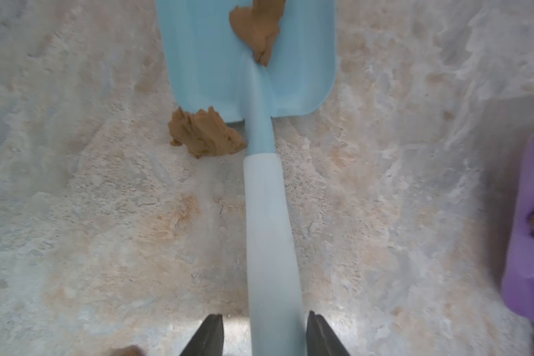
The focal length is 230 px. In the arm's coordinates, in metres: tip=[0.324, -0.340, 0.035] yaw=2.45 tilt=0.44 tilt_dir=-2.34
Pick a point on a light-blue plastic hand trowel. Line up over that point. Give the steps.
Light-blue plastic hand trowel: at (216, 74)
Going straight down, the gripper lands at: (266, 323)
Gap right in the picture ≈ -0.022 m
Gap up in the picture ≈ 0.101 m
Picture right, in the arm's axes = (cos(yaw), sin(yaw)) = (cos(2.45), sin(2.45)) = (-0.770, 0.638)
Picture up, in the arm's axes = (-sin(yaw), cos(yaw)) = (-0.638, -0.770)
Move = gap right × picture right + gap up × picture up = -0.022 × (-0.770, 0.638) + 0.101 × (-0.638, -0.770) = (-0.047, -0.092) m
New position = tip + move = (0.324, -0.340) + (-0.047, -0.092) = (0.277, -0.432) m
Length of the move = √((-0.047)² + (-0.092)²) = 0.103 m
Lined up to begin with (within 0.02 m)? 0.103 ≥ 0.02, so no
